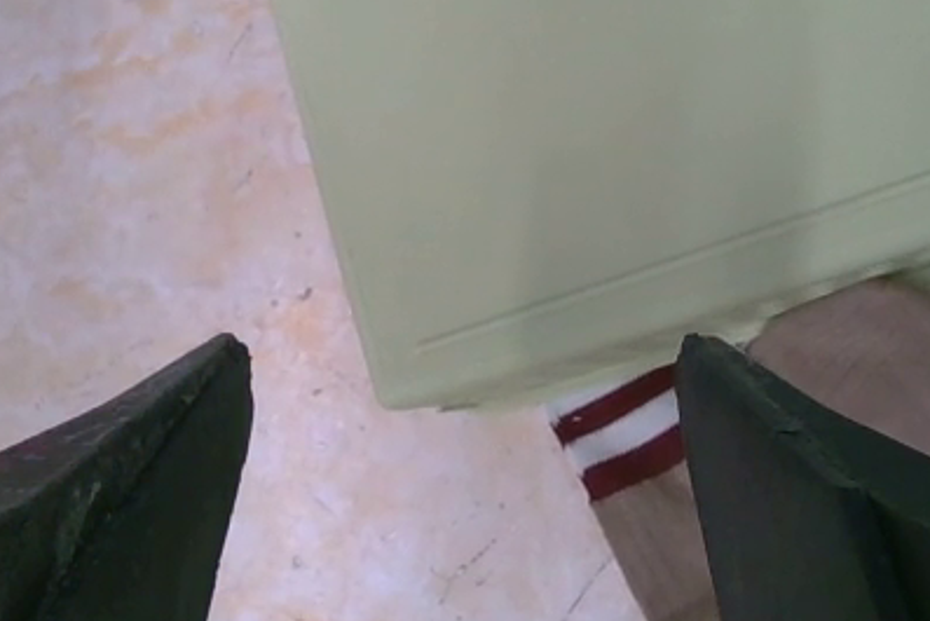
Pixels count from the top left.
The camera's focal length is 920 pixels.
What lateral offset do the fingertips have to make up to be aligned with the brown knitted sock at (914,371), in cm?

13 cm right

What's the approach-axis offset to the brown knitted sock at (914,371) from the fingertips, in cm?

7 cm

